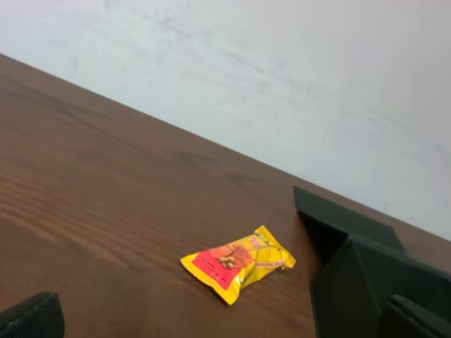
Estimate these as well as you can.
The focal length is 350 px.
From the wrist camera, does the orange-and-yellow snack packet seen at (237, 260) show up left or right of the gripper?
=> right
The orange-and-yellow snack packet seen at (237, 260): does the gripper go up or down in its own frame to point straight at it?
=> down
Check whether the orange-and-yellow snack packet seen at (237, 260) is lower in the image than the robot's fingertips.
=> no
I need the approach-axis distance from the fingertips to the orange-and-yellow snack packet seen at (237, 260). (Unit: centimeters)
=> 19.9 centimeters
